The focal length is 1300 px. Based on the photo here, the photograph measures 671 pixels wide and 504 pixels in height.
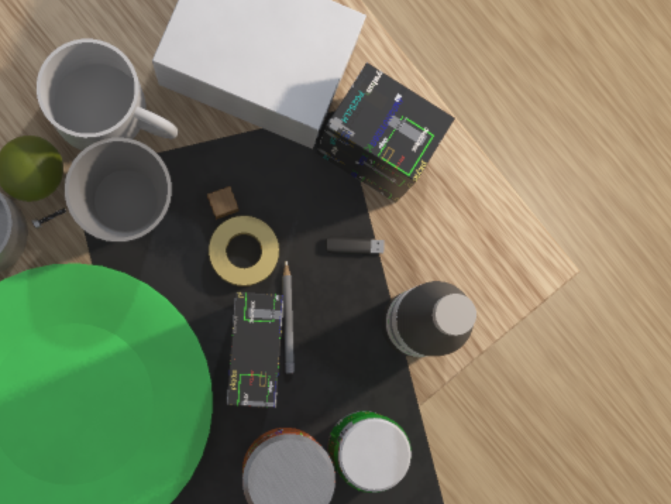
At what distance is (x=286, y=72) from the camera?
1.088 m

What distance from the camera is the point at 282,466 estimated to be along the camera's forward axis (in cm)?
104.6

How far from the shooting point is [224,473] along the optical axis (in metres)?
1.150

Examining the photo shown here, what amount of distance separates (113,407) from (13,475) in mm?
100

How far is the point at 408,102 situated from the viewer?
1.047 meters

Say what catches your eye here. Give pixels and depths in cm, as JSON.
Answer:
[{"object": "cup", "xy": [117, 189], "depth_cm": 116.0}, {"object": "block", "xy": [223, 202], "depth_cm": 114.9}, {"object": "plate", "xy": [68, 405], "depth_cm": 114.2}, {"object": "plug", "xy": [354, 246], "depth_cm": 116.5}]

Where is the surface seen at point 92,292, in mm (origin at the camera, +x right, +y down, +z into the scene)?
(-210, 35, 1143)

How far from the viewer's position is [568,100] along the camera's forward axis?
84.94 inches

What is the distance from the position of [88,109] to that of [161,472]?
324 mm

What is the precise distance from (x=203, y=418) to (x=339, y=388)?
122mm

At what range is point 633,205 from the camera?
215.0 cm

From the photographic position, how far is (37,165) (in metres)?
1.107

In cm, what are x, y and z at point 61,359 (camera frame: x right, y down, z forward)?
(-23.7, 9.3, 114.5)

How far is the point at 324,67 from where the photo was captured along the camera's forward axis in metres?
1.091

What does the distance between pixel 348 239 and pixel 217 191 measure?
12.4cm
